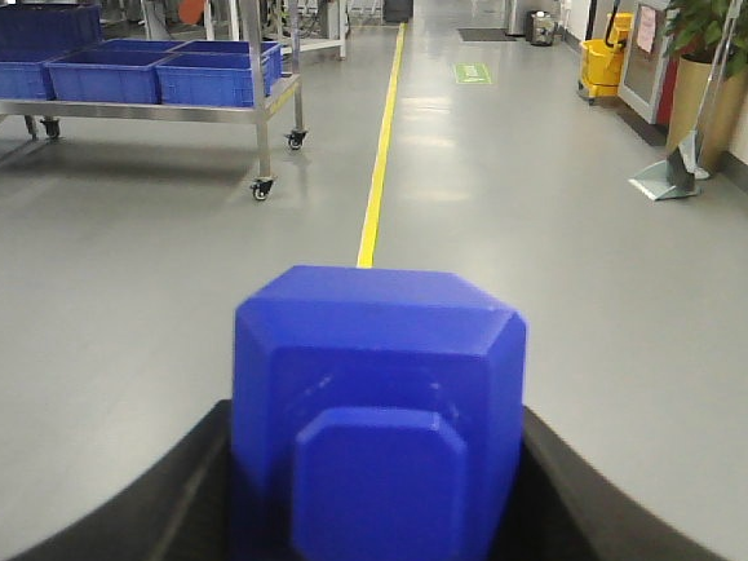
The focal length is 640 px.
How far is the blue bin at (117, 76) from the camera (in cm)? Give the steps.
Real span ≈ 47.2 cm
Opposite edges: (50, 73), (156, 78)
Span in the image = √((156 - 50)² + (78 - 73)²) = 106 px
Depth = focal length × real span / span in the image = 640 × 47.2 / 106 = 285.0 cm
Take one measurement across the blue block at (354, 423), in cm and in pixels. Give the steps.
Real span ≈ 4.7 cm
Opposite edges: (234, 418), (520, 431)
Span in the image = √((520 - 234)² + (431 - 418)²) = 286 px
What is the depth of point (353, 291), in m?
0.118
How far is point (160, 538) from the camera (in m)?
0.076
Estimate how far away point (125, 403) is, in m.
1.667
